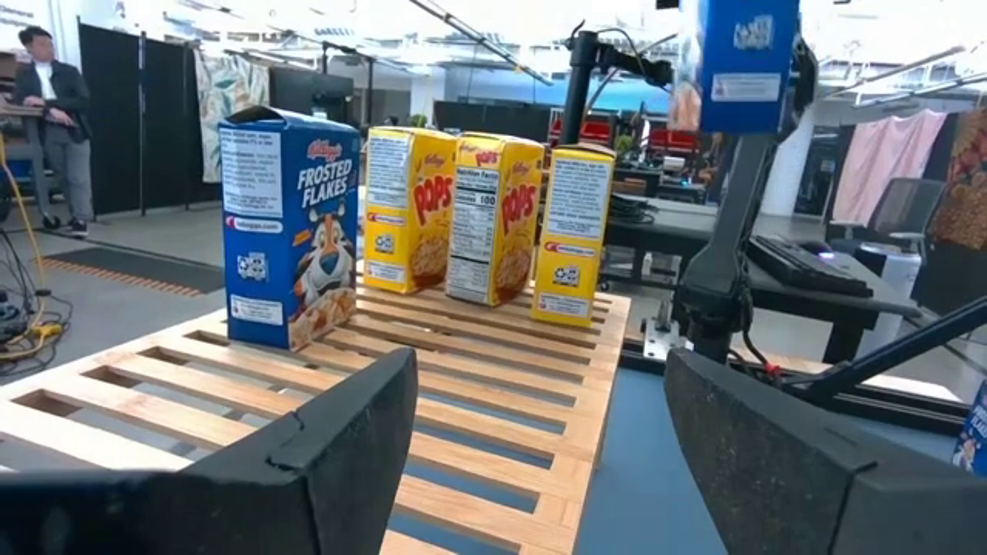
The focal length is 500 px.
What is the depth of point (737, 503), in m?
0.08
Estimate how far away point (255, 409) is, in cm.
21.8
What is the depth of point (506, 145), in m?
0.34
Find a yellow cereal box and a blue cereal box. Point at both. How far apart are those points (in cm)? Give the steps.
Yellow cereal box: pixel (574, 222), depth ≈ 33.6 cm
Blue cereal box: pixel (289, 159), depth ≈ 24.6 cm
Offset across the image ≈ 15.6 cm
Depth offset = 33.6 - 24.6 = 9.0 cm
Total distance = √(offset across the image² + depth offset²) = √(15.6² + 9.0²) = 18.0 cm
